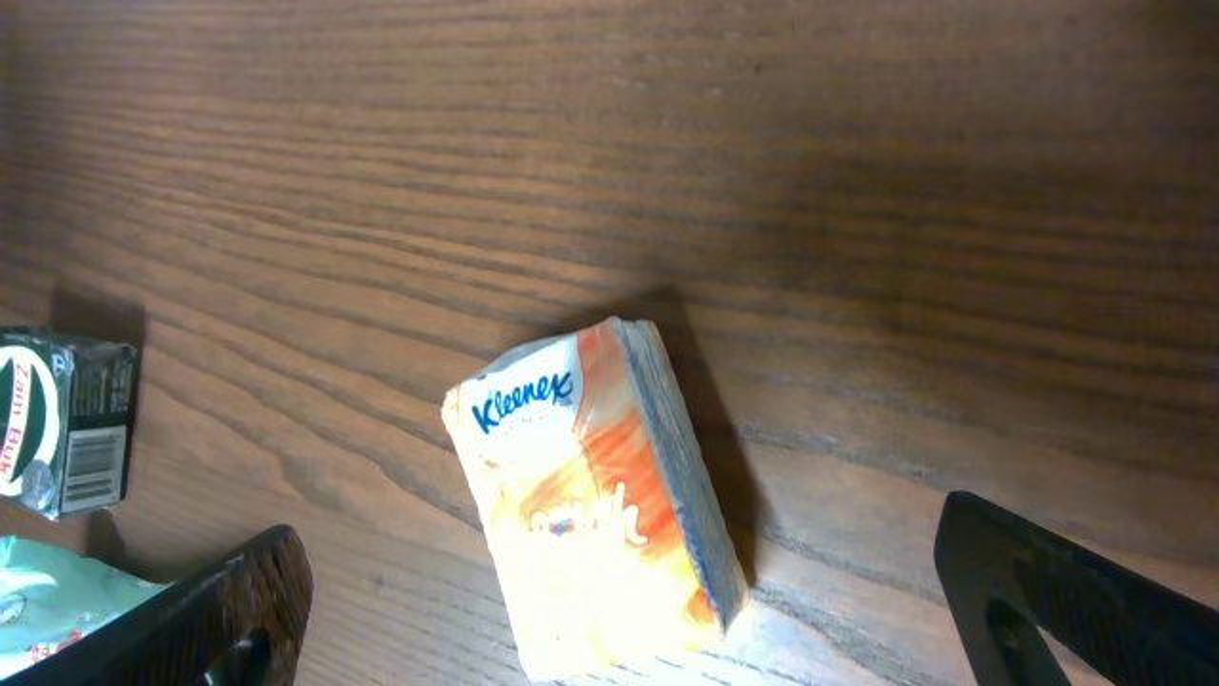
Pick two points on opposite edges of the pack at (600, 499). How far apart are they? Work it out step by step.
Real size ≈ 5.4 cm
Opposite edges: (486, 536), (703, 467)
Size in the image = √((703 − 486)² + (536 − 467)²) = 228 px
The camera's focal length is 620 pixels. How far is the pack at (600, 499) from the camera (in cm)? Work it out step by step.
Distance = focal length × real size / size in the image = 620 × 5.4 / 228 = 14.7 cm
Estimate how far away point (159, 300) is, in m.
0.237
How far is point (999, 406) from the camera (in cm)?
13.2
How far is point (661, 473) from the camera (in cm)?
13.3
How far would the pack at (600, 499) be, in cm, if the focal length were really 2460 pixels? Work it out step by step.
Distance = focal length × real size / size in the image = 2460 × 5.4 / 228 = 58.3 cm
